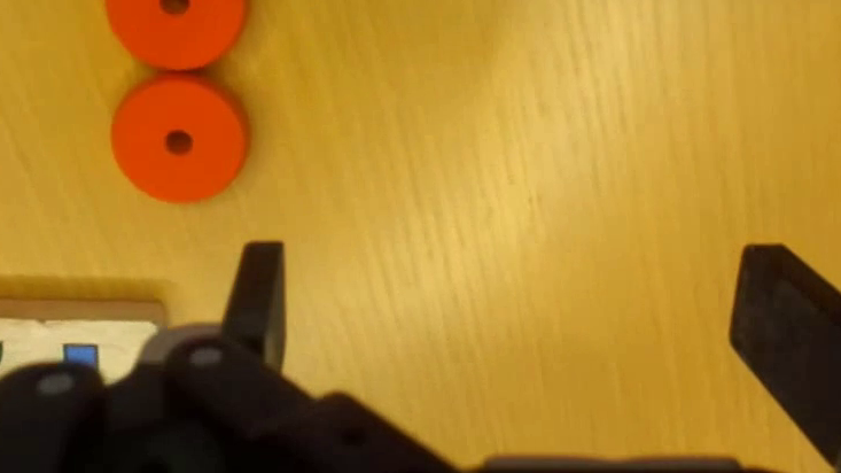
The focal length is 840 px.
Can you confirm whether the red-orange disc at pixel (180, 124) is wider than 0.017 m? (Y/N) Y.
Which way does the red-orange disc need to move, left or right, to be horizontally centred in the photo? right
